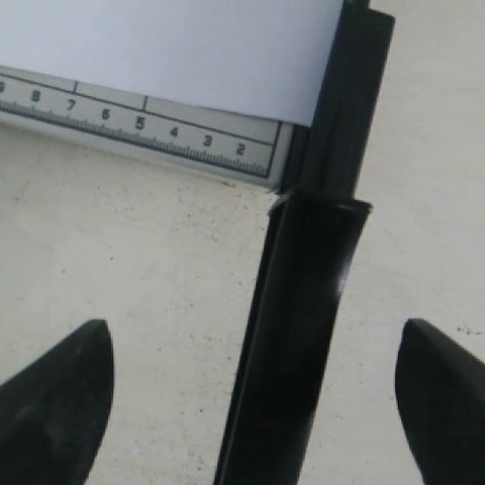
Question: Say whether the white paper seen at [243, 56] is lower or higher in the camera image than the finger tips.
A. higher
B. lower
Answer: A

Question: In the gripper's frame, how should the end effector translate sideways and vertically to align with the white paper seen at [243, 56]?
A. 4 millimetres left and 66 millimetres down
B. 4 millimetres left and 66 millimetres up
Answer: B

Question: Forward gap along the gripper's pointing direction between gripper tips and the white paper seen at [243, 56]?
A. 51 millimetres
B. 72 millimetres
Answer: A

